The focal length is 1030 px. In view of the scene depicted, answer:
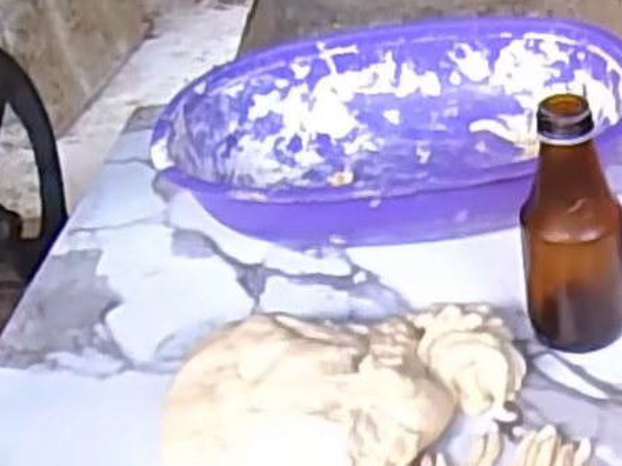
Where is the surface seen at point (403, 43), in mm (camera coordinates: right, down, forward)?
(67, -138, 733)

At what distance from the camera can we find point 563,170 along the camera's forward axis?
485 millimetres

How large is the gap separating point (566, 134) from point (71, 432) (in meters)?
0.292

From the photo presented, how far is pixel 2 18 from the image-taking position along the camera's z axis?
1.222 metres

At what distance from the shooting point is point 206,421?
50.0 centimetres

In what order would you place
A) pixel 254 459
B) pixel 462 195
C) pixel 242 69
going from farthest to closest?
pixel 242 69 > pixel 462 195 > pixel 254 459

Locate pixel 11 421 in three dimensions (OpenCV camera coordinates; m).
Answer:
(-0.154, 0.096, 0.567)

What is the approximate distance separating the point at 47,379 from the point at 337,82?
290 millimetres

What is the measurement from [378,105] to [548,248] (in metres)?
0.265

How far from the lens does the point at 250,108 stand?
2.394 feet

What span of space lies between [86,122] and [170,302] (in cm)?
76.4

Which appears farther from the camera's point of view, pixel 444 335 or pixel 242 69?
pixel 242 69

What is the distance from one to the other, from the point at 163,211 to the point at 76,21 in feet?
2.406

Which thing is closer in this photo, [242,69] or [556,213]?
[556,213]

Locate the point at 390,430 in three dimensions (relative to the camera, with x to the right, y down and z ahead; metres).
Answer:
(0.037, 0.088, 0.472)

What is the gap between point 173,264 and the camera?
65.9 centimetres

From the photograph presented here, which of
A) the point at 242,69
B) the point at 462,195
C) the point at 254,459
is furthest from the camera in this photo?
the point at 242,69

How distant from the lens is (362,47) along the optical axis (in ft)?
2.413

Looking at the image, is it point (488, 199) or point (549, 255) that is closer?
point (549, 255)

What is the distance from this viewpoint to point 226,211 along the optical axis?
60.1 cm

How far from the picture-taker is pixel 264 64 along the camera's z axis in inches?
28.80

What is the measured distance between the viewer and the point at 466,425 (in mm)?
499

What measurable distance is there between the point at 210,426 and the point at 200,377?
0.097ft
